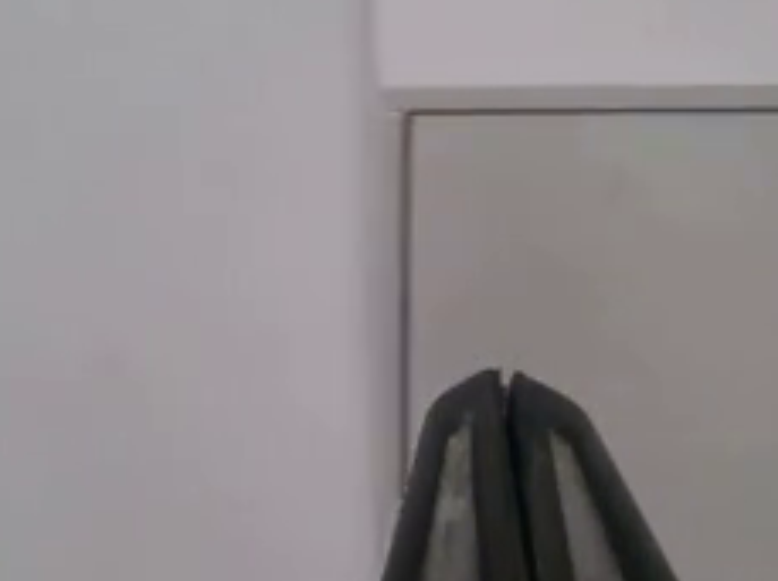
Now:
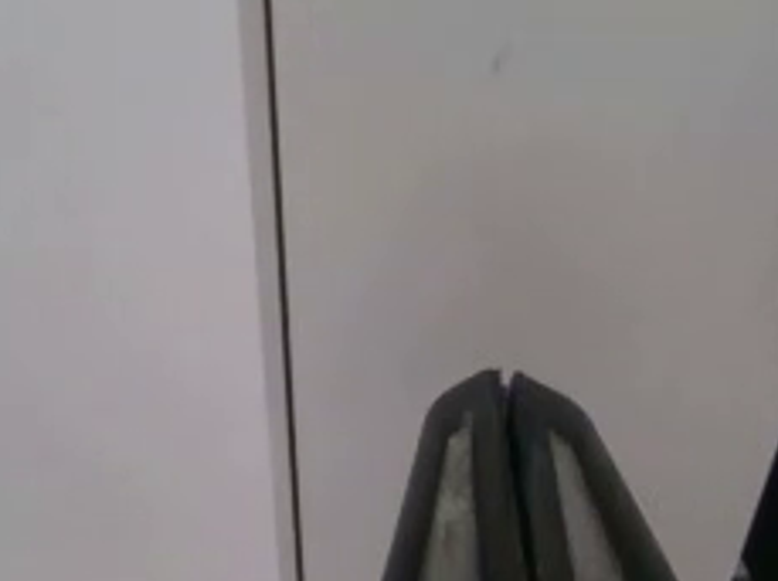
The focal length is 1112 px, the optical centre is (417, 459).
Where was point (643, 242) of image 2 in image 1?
[737, 338]
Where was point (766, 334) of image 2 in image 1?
out of view
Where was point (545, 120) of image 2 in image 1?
[652, 236]
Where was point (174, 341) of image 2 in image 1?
[260, 396]
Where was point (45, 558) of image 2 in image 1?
out of view
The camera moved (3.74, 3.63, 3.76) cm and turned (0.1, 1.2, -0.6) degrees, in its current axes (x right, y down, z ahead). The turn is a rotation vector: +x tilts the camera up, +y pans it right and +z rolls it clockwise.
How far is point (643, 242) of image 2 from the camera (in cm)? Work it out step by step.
In image 1: (737, 338)
Lens distortion: small
Without the rotation = (737, 338) rotated by (-0.1, -1.2, 0.6) degrees = (713, 344)
Disparity in y = 344 - 242 = 102 px
Pixels from centre = 344 - 459 = -115 px
Depth = (focal length × move down - pixels from centre × move ahead) / disparity = (1112 × 3.63 - (-115) × 3.76) / 102 = (4036.56 - (-432.4)) / 102 = 4468.96 / 102 = 43.8 cm
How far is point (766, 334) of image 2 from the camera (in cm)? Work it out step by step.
In image 1: out of view, so can't triangulate
Estimated depth ≈ 47.9 cm
